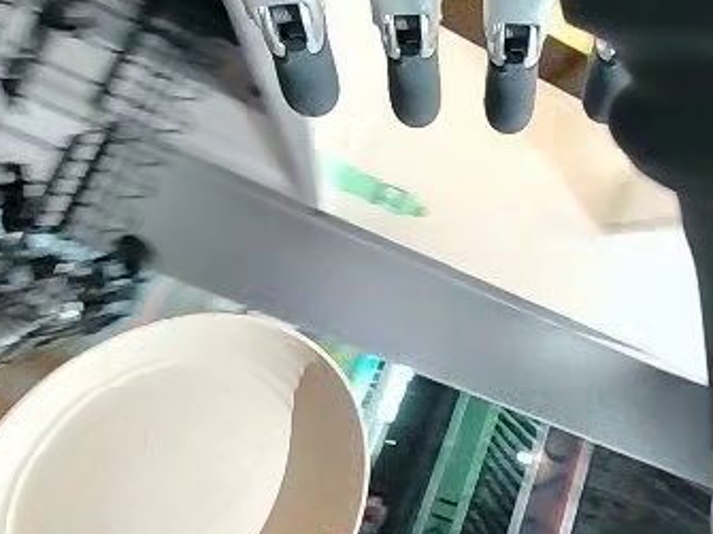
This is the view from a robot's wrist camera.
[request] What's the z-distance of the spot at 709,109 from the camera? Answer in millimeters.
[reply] 65
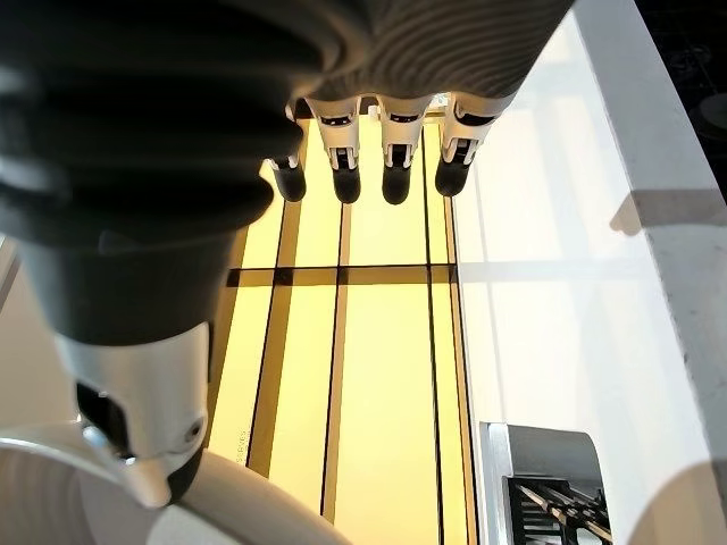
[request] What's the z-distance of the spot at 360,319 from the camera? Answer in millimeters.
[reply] 781
